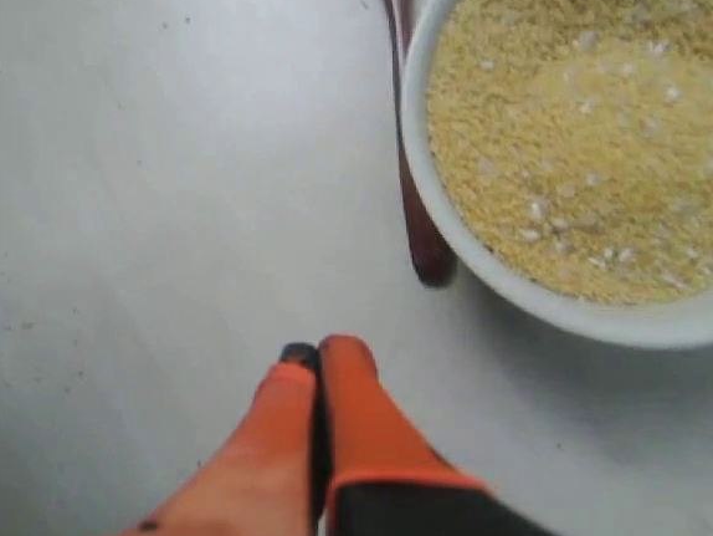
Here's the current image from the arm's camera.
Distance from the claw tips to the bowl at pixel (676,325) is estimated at 101 mm.
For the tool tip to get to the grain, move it 72 mm right, 36 mm up and 71 mm forward.
